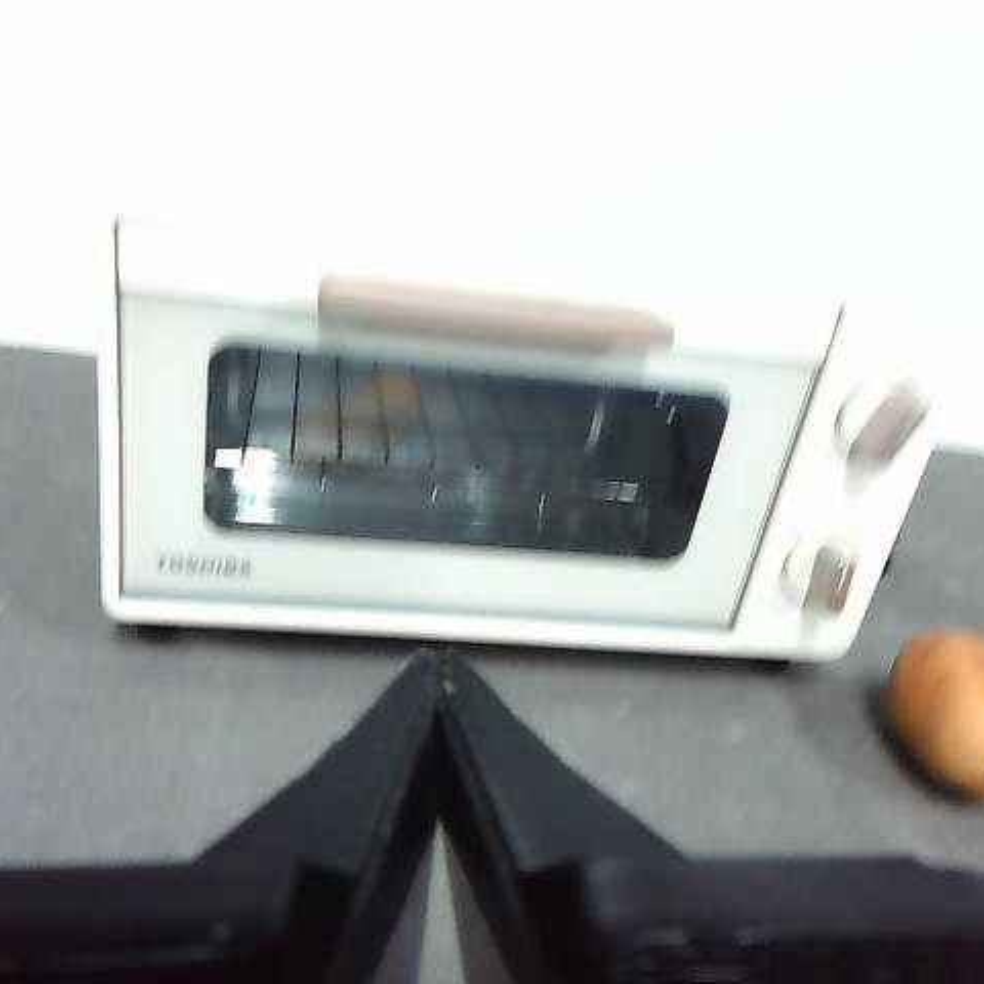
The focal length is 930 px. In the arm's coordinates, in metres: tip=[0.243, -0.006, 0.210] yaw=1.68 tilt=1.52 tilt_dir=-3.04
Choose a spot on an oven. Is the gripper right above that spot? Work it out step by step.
Oven: at (472, 478)
Going straight down, the gripper lands: below the picture
Error right in the picture: about 0.028 m
Error up in the picture: about 0.279 m
Picture right, in the arm's axes = (cos(yaw), sin(yaw)) = (cos(1.68), sin(1.68)) = (-0.109, 0.994)
Picture up, in the arm's axes = (-sin(yaw), cos(yaw)) = (-0.994, -0.109)
Move = error right * picture right + error up * picture up = 0.028 * (-0.109, 0.994) + 0.279 * (-0.994, -0.109) = (-0.280, -0.003) m
Target = tip + move = (0.243, -0.006) + (-0.280, -0.003) = (-0.037, -0.009) m
Length of the move = sqrt((-0.280)^2 + (-0.003)^2) = 0.280 m
Lined up (within 0.02 m)? 0.280 >= 0.02, so no
